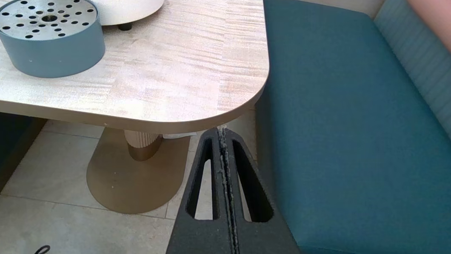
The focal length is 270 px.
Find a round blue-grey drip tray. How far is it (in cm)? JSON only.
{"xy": [49, 36], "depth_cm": 31.2}
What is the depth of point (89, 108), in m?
0.319
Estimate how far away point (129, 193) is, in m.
1.023
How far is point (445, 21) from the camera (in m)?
0.815
